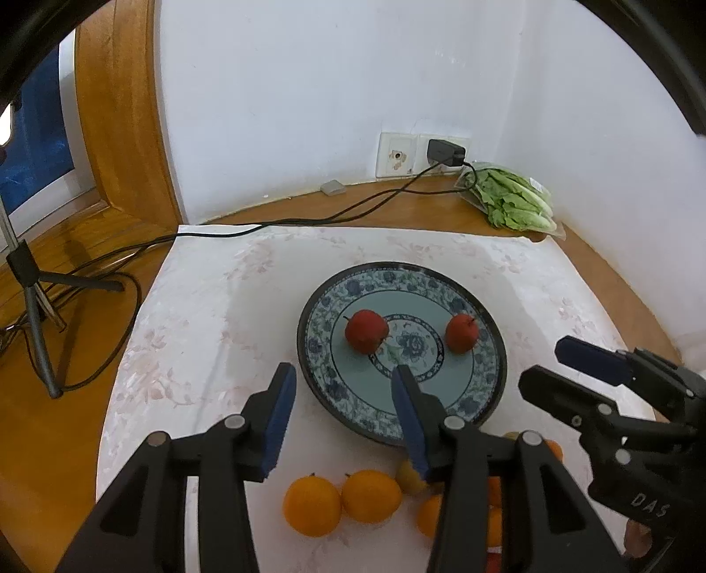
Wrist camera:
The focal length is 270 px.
Prompt: Which is nearer in depth, the surface at (348,335) or the surface at (280,111)?
Response: surface at (348,335)

Prompt: Estimate depth: the surface at (374,285). (Unit: cm) Number only.
Response: 26

Prompt: What's the distance from my viewpoint to the surface at (466,329), in cm? Number only.
Response: 20

Prompt: The surface at (151,154): less than 10 centimeters from camera? Write 1 for yes and 0 for no.
Response: 0

Prompt: the depth at the surface at (135,286), in cm? Number only.
Response: 25

